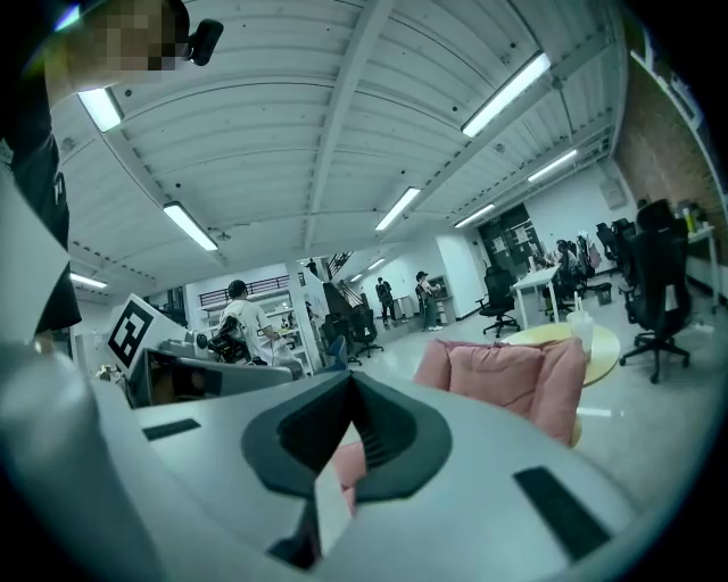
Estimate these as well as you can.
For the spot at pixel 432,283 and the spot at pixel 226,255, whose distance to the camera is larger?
The spot at pixel 432,283
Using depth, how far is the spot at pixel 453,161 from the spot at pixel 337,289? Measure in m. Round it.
3.5 m
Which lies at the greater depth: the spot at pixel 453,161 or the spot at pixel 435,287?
The spot at pixel 435,287
